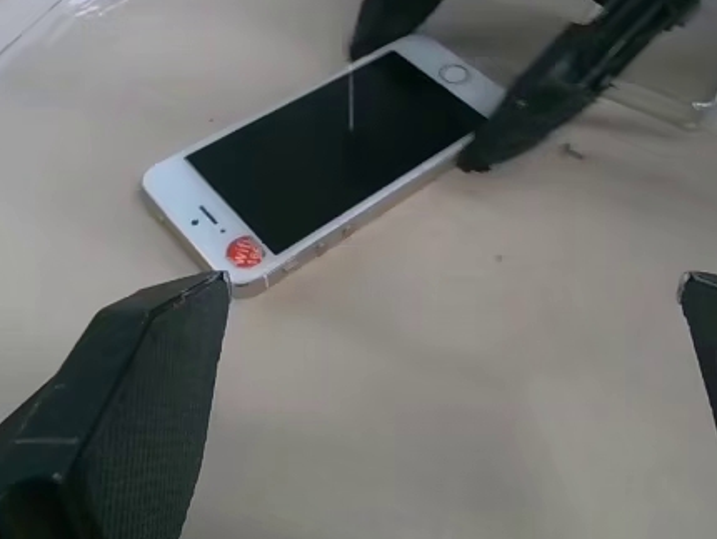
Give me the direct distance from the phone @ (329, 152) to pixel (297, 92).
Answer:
That's roughly 3.7 centimetres.
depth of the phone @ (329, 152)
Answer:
About 20.8 centimetres from the camera.
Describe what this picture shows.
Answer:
A white phone with a dark screen and a round red sticker lies on a pale surface, with a black gripper at its far end and the open black jaws of another gripper in the foreground.
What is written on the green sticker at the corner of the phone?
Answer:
The sticker is red, not green.
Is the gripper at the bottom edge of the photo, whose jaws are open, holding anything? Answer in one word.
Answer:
No
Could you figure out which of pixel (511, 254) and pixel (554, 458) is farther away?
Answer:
I'd go with pixel (511, 254).
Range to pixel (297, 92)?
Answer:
About 23.2 centimetres.
